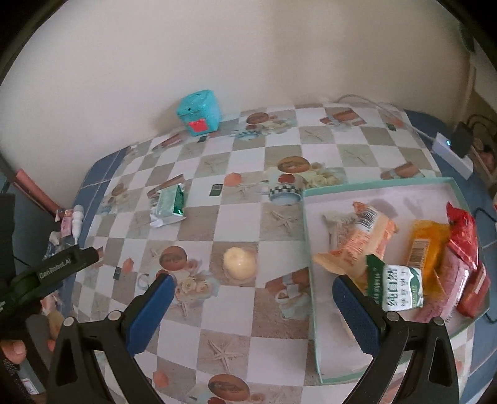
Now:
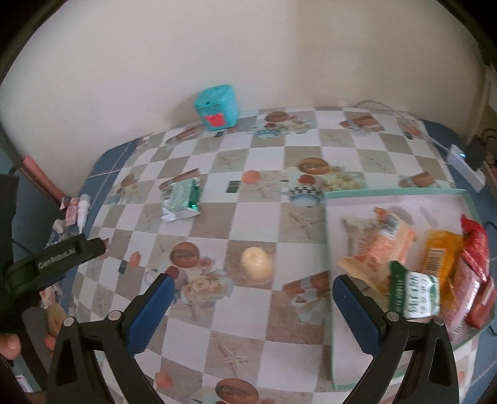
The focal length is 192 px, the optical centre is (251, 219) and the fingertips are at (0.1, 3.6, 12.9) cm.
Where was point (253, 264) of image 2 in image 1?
[234, 263]
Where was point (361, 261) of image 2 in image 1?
[336, 256]
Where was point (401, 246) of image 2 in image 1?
[379, 239]
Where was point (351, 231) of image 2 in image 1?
[331, 227]
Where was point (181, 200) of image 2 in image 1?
[167, 206]
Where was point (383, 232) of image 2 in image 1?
[360, 226]
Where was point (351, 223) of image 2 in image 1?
[330, 219]
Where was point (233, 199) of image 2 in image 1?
[216, 202]
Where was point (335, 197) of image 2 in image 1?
[313, 194]
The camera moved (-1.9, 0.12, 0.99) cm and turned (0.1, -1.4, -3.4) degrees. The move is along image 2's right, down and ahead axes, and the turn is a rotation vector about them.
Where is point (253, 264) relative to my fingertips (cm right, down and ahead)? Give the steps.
Same point in image 1: (234, 263)
Lens distortion: small
Without the rotation = (234, 263) rotated by (-0.1, 1.4, 3.4) degrees = (236, 262)
Parallax in x = 236 - 253 = -17 px
Pixels from centre = 236 - 251 = -15 px
Depth = (focal length × move right - pixels from centre × move ahead) / parallax = (192 × (-1.9) - (-15) × 0.99) / (-17) = (-364.8 - (-14.85)) / (-17) = -349.95 / (-17) = 20.6 cm
Right of the camera = (x - centre x) × depth / focal length = (253 - 251) × 20.6 / 192 = 0.2 cm
Down from the camera = (y - centre y) × depth / focal length = (264 - 219) × 20.6 / 192 = 4.8 cm
From the fingertips = (right, down, depth) - fingertips = (0.2, 4.8, 20.6) - (0.1, 3.6, 12.9) = (0.1, 1.2, 7.7) cm
Would closing now pinch that exact spot? no
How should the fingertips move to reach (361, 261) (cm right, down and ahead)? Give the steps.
Same point in image 1: (336, 256)
Lens distortion: too large to triangulate
Depth by eye ≈ 15.2 cm
Right of the camera ≈ 10.0 cm
Down from the camera ≈ 3.9 cm
From the fingertips = (right, down, depth) - fingertips = (10.0, 3.9, 15.2) - (0.1, 3.6, 12.9) = (9.9, 0.3, 2.3) cm
Would closing now pinch that exact spot? no
